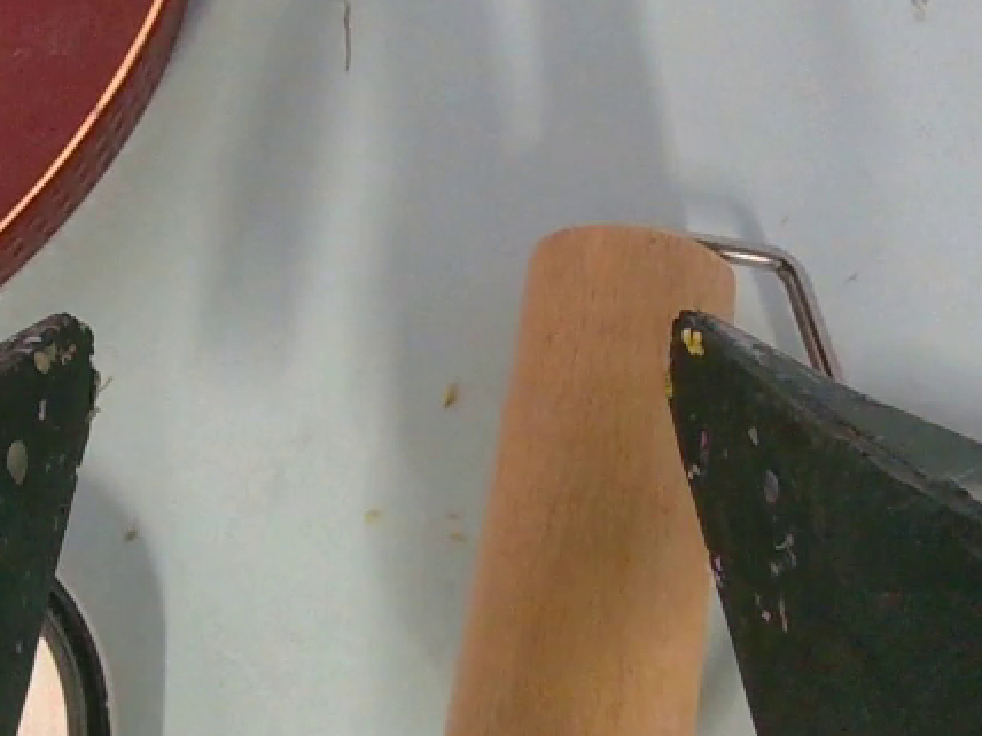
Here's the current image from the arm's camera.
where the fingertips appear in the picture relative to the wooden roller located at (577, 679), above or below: above
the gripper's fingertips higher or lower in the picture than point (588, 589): higher
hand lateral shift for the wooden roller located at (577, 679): right: 3.2 centimetres
